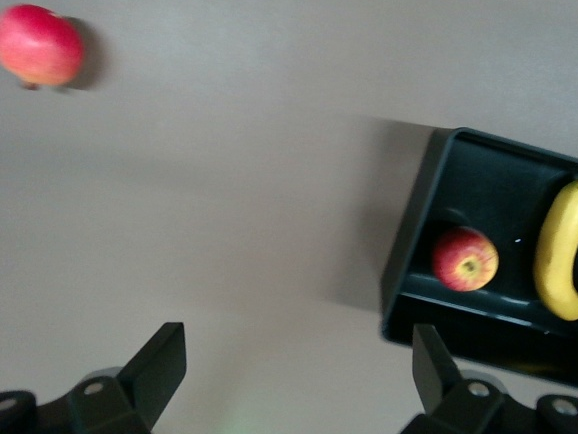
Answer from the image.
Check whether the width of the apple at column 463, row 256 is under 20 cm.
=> yes
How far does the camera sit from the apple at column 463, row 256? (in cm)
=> 43.3 cm
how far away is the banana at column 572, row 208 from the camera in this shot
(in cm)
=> 44.2 cm
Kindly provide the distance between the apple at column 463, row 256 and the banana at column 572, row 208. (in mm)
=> 140 mm
